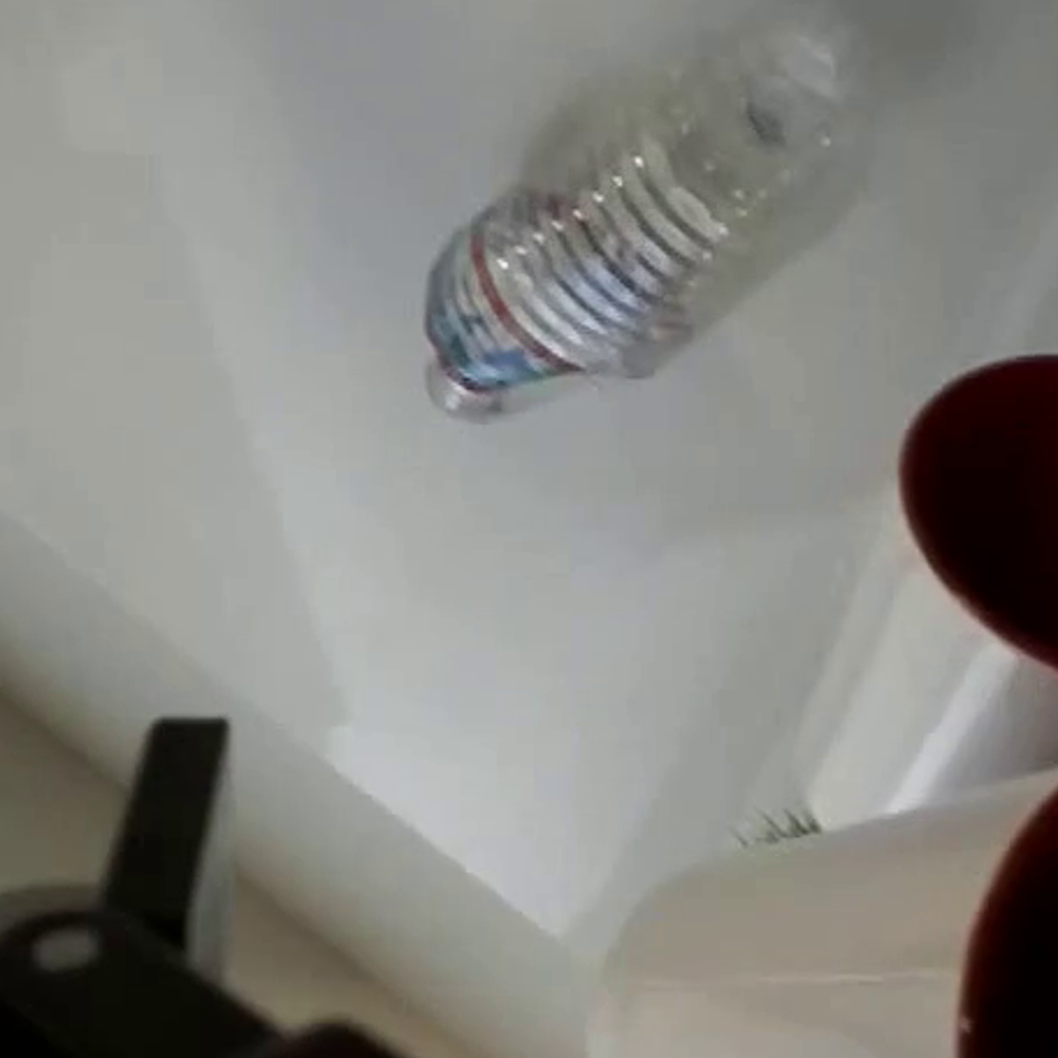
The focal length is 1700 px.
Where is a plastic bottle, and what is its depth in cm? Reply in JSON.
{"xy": [632, 240], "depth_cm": 46.2}
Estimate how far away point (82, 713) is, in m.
1.080
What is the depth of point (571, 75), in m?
0.506
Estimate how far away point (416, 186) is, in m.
0.576
